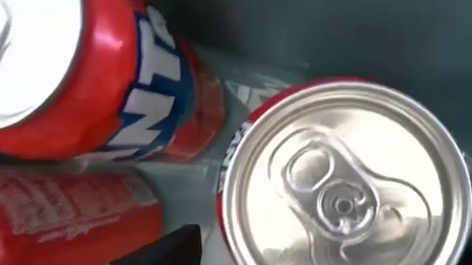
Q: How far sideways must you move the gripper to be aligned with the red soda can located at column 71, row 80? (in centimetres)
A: 5.9 centimetres to the left
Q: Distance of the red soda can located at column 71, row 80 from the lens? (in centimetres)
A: 8.2 centimetres
